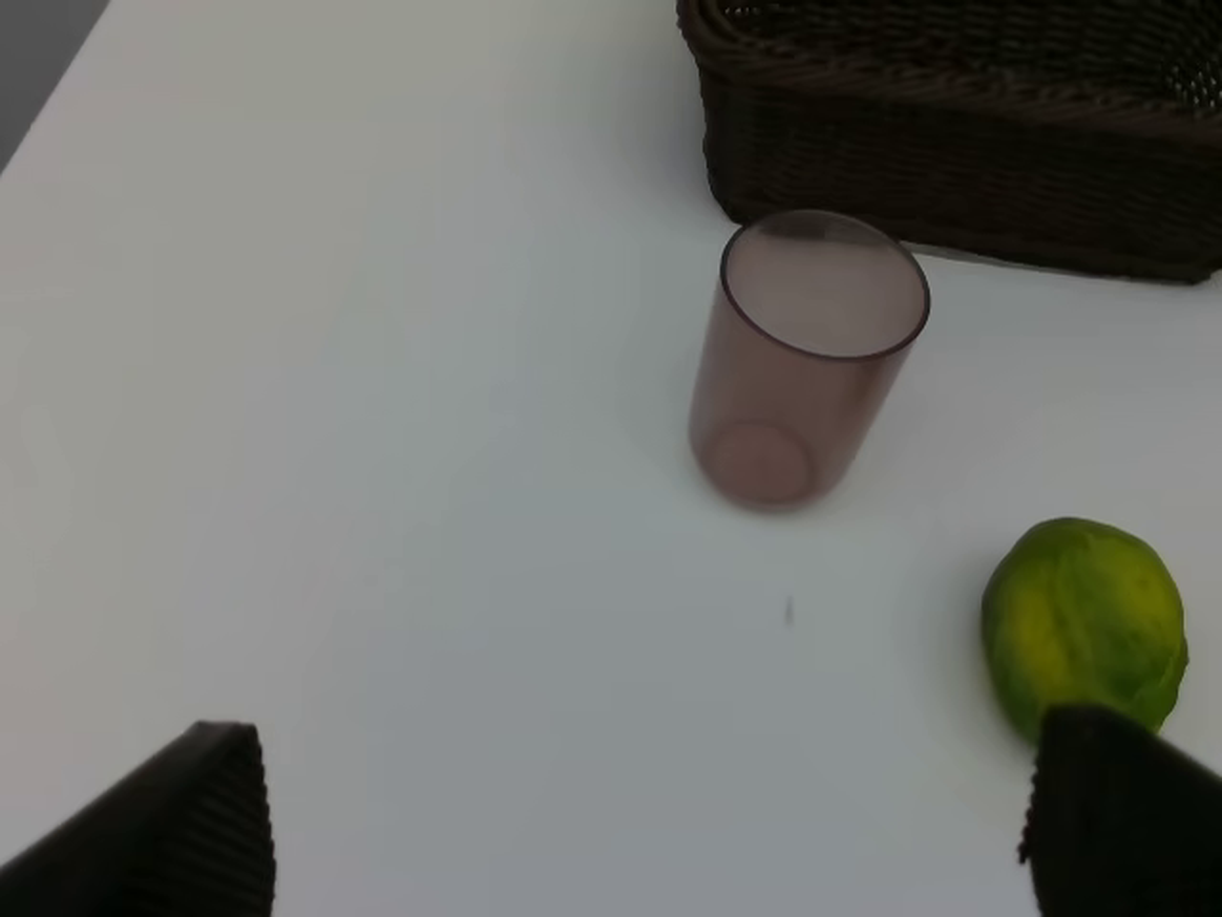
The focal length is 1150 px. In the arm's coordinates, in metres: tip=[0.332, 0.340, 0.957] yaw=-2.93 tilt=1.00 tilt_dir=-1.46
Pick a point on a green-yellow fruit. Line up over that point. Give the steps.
Green-yellow fruit: pixel (1083, 619)
Spot straight below the gripper: below the picture
Gap right in the picture ≈ 0.170 m
Gap up in the picture ≈ 0.117 m
Picture right, in the arm's axes = (cos(yaw), sin(yaw)) = (cos(-2.93), sin(-2.93)) = (-0.978, -0.210)
Picture up, in the arm's axes = (-sin(yaw), cos(yaw)) = (0.210, -0.978)
Move = gap right × picture right + gap up × picture up = 0.170 × (-0.978, -0.210) + 0.117 × (0.210, -0.978) = (-0.142, -0.150) m
Target = tip + move = (0.332, 0.340) + (-0.142, -0.150) = (0.190, 0.190) m
Distance to move = √((-0.142)² + (-0.150)²) = 0.207 m
Already lined up (within 0.02 m)? 0.207 ≥ 0.02, so no
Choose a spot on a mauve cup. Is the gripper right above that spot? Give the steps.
Mauve cup: pixel (802, 365)
Spot straight below the gripper: below the picture
Gap right in the picture ≈ 0.078 m
Gap up in the picture ≈ 0.180 m
Picture right, in the arm's axes = (cos(yaw), sin(yaw)) = (cos(-2.93), sin(-2.93)) = (-0.978, -0.210)
Picture up, in the arm's axes = (-sin(yaw), cos(yaw)) = (0.210, -0.978)
Move = gap right × picture right + gap up × picture up = 0.078 × (-0.978, -0.210) + 0.180 × (0.210, -0.978) = (-0.038, -0.192) m
Target = tip + move = (0.332, 0.340) + (-0.038, -0.192) = (0.294, 0.148) m
Distance to move = √((-0.038)² + (-0.192)²) = 0.196 m
Lined up (within 0.02 m)? 0.196 ≥ 0.02, so no
